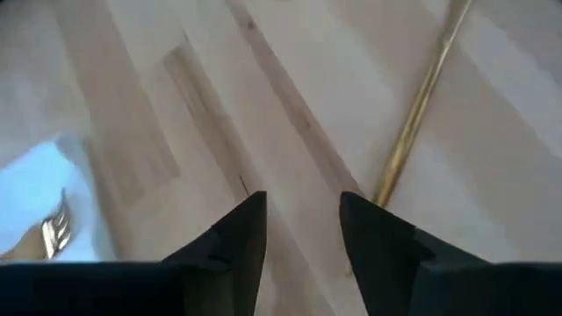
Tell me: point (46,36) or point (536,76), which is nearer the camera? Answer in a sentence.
Of point (46,36) and point (536,76), the camera is closer to point (536,76).
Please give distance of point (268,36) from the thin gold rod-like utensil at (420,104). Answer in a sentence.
The distance separating point (268,36) and the thin gold rod-like utensil at (420,104) is roughly 0.100 m.
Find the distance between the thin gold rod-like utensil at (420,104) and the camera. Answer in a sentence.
In camera coordinates, the thin gold rod-like utensil at (420,104) has a depth of 0.151 m.
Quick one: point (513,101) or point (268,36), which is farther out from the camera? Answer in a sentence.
Between point (268,36) and point (513,101), the greater distance from the camera belongs to point (268,36).
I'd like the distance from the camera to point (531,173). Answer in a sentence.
The distance between the lens and point (531,173) is 0.134 m.
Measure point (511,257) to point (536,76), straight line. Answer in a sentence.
The segment joining point (511,257) and point (536,76) has a length of 0.090 m.
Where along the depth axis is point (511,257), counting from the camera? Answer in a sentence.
The distance from the camera to point (511,257) comes out to 0.129 m.
